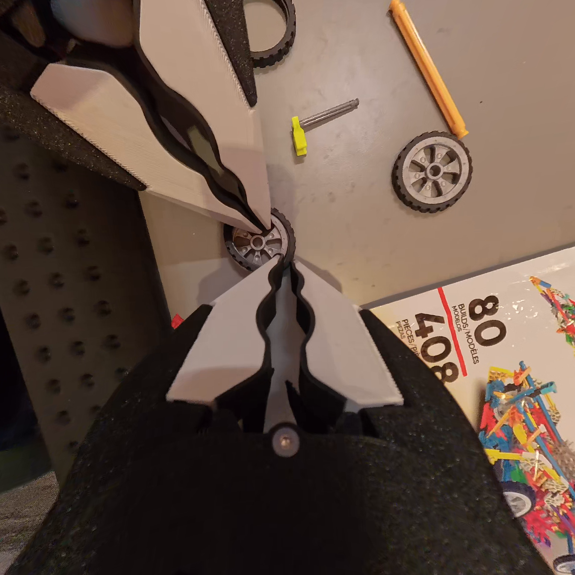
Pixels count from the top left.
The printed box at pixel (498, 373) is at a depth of 15 cm.
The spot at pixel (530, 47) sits 14 cm from the camera.
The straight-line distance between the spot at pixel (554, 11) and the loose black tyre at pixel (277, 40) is 16 cm.
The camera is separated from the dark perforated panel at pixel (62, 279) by 15 cm.
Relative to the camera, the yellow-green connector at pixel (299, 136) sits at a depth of 14 cm.
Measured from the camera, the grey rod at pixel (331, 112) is 15 cm away.
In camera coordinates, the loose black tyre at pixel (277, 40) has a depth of 15 cm.
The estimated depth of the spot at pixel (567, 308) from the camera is 15 cm.
